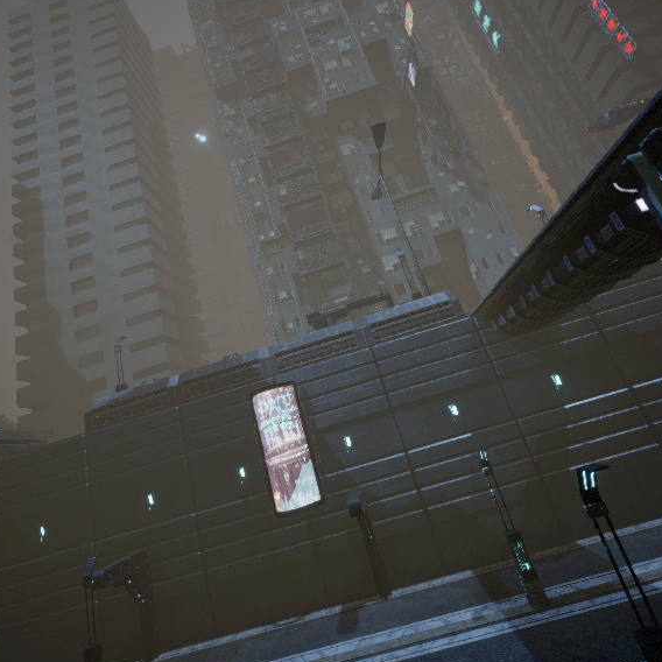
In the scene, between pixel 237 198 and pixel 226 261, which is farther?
pixel 226 261

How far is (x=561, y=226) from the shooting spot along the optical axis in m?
12.9

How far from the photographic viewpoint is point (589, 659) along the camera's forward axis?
10.9 m

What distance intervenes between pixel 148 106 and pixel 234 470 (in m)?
59.2

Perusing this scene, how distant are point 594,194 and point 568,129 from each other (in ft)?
142

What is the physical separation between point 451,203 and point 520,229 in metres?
31.8

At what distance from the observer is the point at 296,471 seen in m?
20.8

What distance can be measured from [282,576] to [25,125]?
2533 inches

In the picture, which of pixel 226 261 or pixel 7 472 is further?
pixel 226 261

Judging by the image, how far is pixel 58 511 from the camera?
2140 centimetres

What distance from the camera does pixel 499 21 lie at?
49722 millimetres

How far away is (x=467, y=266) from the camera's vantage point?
3985 centimetres

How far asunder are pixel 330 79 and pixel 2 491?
4688 cm

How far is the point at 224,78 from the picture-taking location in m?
45.2

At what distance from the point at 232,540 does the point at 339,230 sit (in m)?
31.1

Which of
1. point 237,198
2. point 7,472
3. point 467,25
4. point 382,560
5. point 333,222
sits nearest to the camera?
point 382,560

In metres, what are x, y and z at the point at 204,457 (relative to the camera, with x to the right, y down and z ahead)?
(-7.22, 7.17, 21.13)

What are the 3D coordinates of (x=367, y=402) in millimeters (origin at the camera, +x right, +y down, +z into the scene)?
(2008, 3986, 21002)

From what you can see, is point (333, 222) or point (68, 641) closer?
point (68, 641)

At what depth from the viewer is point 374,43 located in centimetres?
4236

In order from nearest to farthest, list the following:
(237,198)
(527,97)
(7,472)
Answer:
(7,472) < (237,198) < (527,97)

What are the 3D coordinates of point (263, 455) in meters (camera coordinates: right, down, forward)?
(-3.70, 6.76, 20.41)

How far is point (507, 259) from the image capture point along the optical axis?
122 ft
